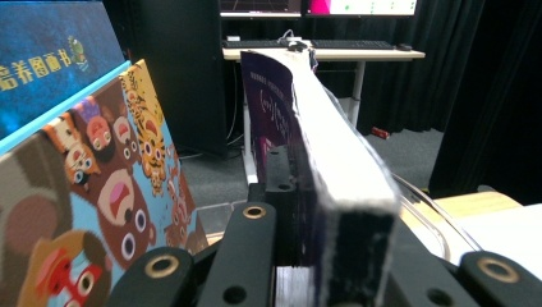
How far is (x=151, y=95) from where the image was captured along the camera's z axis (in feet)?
0.631

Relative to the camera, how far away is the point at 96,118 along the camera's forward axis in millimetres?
119

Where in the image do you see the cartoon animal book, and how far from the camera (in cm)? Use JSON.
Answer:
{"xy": [109, 192], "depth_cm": 12.0}

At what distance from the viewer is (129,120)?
0.496 ft

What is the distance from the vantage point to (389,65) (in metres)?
2.124

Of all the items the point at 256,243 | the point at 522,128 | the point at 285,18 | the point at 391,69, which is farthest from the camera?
the point at 391,69

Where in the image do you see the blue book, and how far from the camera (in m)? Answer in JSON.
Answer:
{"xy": [51, 58], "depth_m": 0.114}

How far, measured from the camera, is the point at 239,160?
187.8cm

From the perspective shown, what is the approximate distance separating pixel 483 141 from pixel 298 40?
42.35 inches

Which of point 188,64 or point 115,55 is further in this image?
point 188,64

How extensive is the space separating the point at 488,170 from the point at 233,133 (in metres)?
1.492

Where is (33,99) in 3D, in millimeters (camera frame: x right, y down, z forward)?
(-87, -20, 101)

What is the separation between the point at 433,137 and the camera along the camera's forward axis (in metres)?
2.334

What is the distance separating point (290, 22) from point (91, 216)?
1767mm

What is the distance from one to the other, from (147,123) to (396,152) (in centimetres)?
217.7

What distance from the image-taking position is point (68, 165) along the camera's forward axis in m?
0.097

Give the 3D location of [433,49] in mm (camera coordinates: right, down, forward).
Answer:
(1259, -811, 2134)

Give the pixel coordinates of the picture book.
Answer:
[332,159]

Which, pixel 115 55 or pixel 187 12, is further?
pixel 187 12

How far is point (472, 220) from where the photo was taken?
1.416ft
